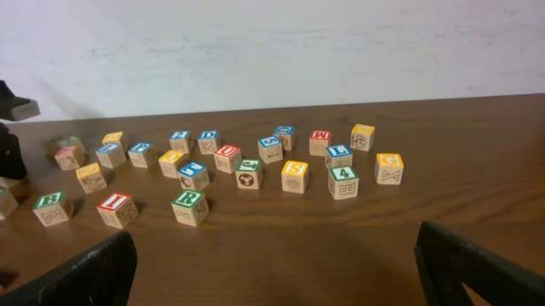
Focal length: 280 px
Starting at the cube at 295,168 and applying the offset to the block at 190,205 twice, on which side of the block at 190,205 do you land, left or right?
left
If the arm carries something sideways from the block at 190,205 to the cube at 295,168, which direction does it move across the picture, left or right?
right
